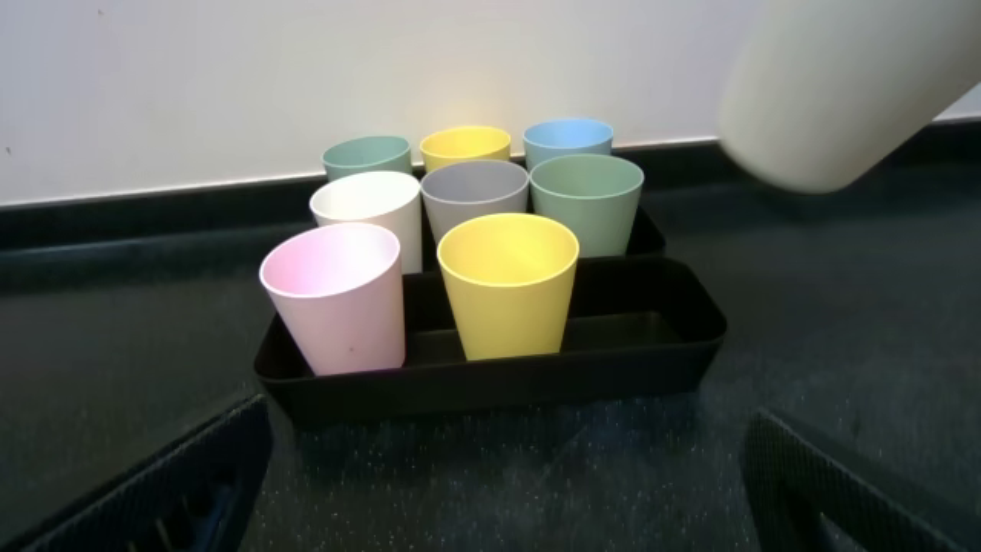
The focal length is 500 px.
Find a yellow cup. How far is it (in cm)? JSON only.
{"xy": [509, 252], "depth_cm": 33.1}
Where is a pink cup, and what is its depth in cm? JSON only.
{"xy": [331, 269], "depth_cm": 32.5}
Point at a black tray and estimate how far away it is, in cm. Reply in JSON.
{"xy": [646, 328], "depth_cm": 36.2}
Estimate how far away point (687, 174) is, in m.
0.57
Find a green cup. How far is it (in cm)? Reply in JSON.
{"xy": [587, 184], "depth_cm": 41.0}
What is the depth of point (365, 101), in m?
0.53
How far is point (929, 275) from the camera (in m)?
0.40
